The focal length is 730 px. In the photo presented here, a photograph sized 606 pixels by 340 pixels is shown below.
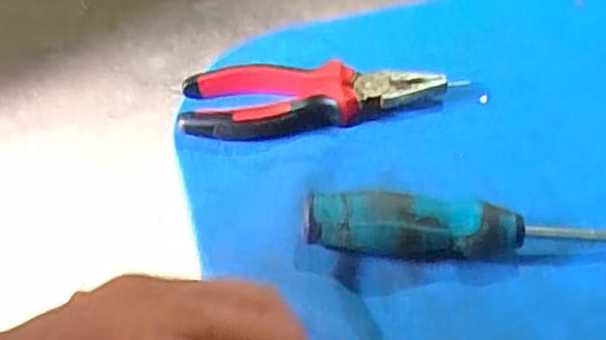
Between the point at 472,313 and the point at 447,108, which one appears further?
the point at 447,108

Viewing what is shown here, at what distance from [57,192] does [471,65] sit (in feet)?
3.963

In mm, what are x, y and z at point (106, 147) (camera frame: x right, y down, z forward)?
(-389, -45, 1448)

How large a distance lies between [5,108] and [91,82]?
0.573 feet

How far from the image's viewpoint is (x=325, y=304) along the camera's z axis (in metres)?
0.343

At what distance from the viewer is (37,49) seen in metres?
1.629

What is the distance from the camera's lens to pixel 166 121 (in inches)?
55.04

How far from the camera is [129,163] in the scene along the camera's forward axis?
145.3 cm

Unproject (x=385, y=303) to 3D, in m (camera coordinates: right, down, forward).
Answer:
(0.039, 0.063, 0.347)

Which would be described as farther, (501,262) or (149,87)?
(149,87)

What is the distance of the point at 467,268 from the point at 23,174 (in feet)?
4.273

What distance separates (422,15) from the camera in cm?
51.0

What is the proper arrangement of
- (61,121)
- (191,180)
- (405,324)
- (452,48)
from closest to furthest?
(405,324)
(191,180)
(452,48)
(61,121)

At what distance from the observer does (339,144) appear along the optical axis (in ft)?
1.375

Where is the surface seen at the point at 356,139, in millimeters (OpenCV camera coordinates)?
(31, -18, 425)

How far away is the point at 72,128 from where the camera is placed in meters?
1.442

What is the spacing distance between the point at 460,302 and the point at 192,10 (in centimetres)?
149.8

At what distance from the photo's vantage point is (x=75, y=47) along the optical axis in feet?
5.326

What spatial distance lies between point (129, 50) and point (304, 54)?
1196 mm

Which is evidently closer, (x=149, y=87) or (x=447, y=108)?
(x=447, y=108)

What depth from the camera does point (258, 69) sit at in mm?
444

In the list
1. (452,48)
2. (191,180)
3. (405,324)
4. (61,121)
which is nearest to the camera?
(405,324)

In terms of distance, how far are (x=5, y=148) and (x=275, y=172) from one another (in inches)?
47.07
